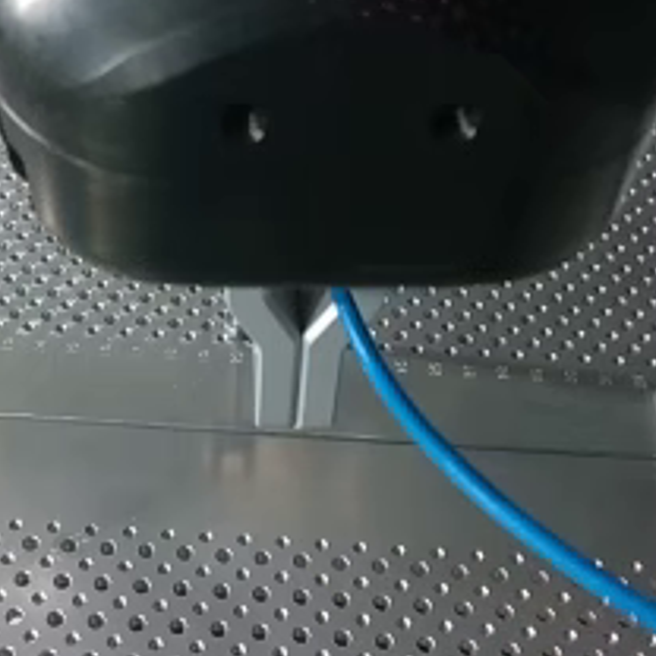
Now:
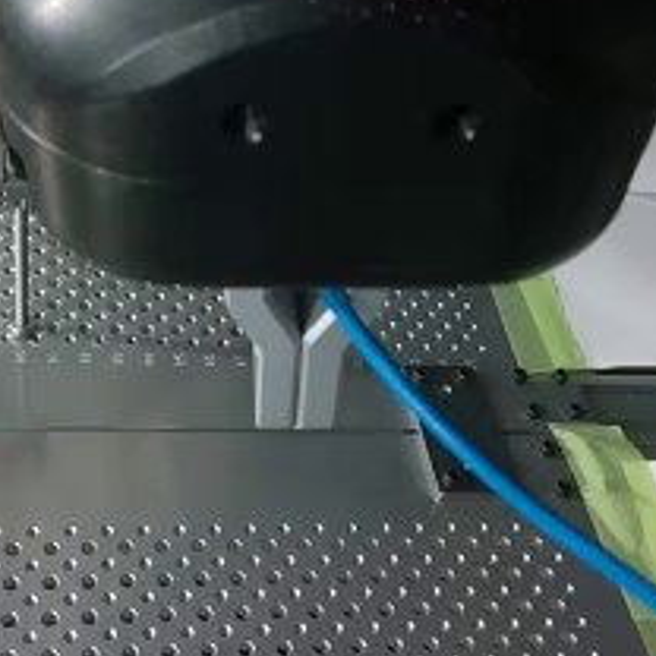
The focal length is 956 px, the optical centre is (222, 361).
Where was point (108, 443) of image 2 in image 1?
[324, 451]
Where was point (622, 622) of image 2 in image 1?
out of view
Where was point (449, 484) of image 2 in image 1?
out of view
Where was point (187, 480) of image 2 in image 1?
[408, 497]
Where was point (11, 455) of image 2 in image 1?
[224, 458]
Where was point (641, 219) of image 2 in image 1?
out of view
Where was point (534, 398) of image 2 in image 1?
out of view
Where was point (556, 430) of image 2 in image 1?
out of view
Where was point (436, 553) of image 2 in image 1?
out of view
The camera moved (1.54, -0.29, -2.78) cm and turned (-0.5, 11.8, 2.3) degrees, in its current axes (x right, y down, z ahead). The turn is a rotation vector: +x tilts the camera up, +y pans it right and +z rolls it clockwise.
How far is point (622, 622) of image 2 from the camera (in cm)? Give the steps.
Match in image 1: out of view, so can't triangulate
Estimated depth ≈ 53.7 cm
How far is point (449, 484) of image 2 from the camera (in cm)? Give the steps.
Match in image 1: out of view, so can't triangulate
Estimated depth ≈ 57.4 cm
